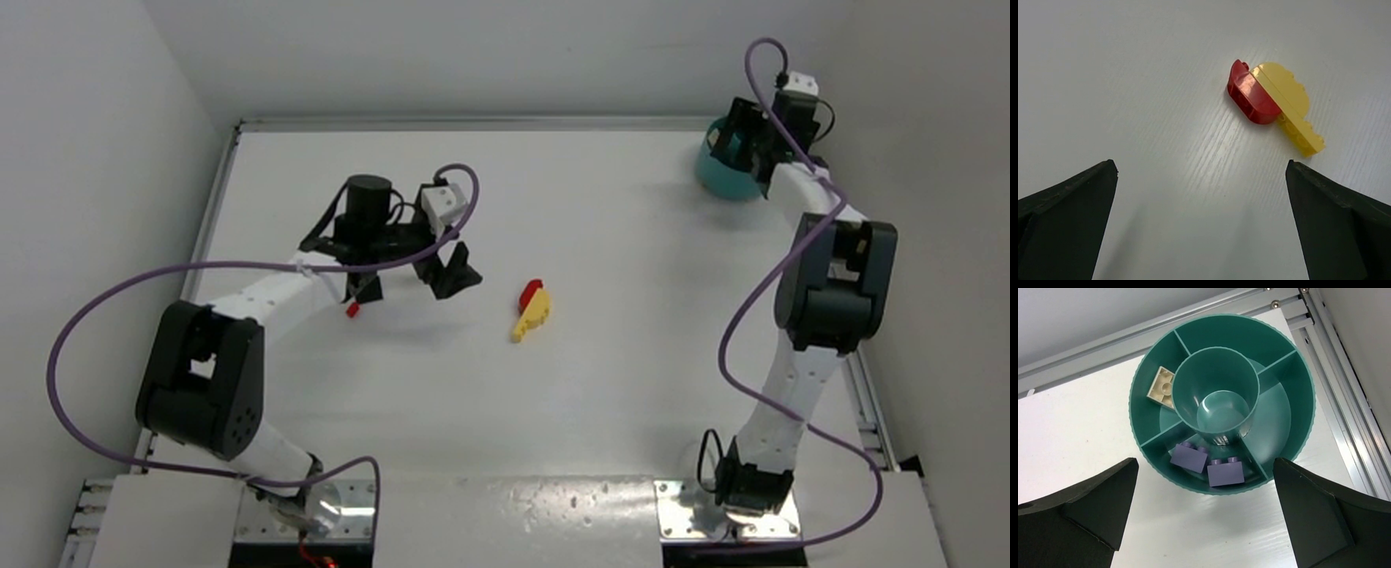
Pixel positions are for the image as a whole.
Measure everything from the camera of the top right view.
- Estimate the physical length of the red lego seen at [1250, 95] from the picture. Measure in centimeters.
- I'd put the red lego seen at [1250, 95] at 6.0 centimeters.
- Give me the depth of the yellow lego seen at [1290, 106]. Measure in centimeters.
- About 26.2 centimeters.
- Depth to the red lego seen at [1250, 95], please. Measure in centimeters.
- The camera is 26.3 centimeters from the red lego seen at [1250, 95].
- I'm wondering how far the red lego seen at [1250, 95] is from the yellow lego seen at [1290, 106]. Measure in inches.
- Around 1.4 inches, point to point.
